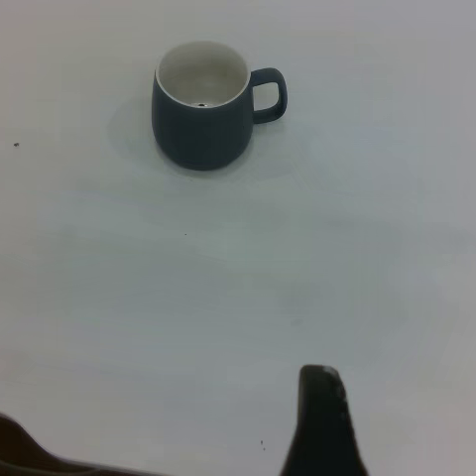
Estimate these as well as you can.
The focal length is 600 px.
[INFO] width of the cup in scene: 10.0 centimetres.
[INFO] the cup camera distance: 50.2 centimetres.
